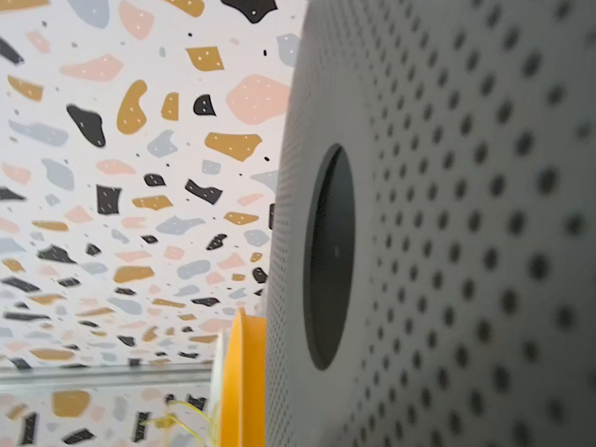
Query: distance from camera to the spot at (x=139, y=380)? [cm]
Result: 93.9 cm
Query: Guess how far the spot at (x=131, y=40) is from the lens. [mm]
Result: 372 mm
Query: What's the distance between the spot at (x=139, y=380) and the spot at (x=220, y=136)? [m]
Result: 0.657 m
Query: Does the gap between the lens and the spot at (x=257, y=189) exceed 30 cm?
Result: yes
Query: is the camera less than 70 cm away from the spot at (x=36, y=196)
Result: yes
